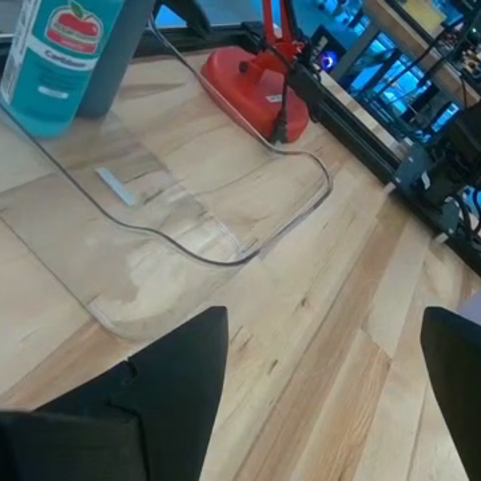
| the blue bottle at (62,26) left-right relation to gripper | Left. |
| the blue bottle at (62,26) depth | 26 cm. |
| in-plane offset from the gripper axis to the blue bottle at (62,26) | Left 15 cm / up 9 cm. |
